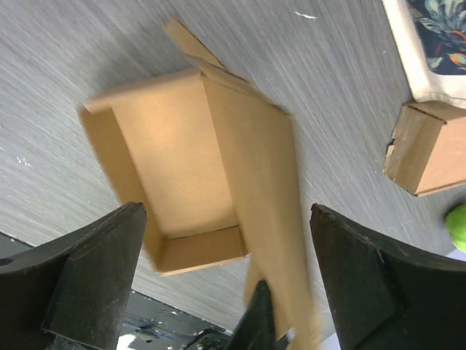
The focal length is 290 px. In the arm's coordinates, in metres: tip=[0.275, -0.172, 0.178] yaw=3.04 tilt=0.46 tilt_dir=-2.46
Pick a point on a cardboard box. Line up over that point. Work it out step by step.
Cardboard box: at (426, 154)
Spot straight below the gripper: (174, 114)
Error right in the image ≈ 0.296 m
Error up in the image ≈ -0.068 m
Image right, in the arm's axes = (cos(yaw), sin(yaw)) = (cos(3.04), sin(3.04)) = (-0.995, 0.101)
Image up, in the arm's axes = (-sin(yaw), cos(yaw)) = (-0.101, -0.995)
Move = error right × image right + error up × image up = 0.296 × (-0.995, 0.101) + (-0.068) × (-0.101, -0.995) = (-0.288, 0.098) m
New position = tip + move = (0.275, -0.172) + (-0.288, 0.098) = (-0.013, -0.074) m
Length of the move = √((-0.288)² + 0.098²) = 0.304 m
Lined up to begin with (within 0.02 m)? 0.304 ≥ 0.02, so no
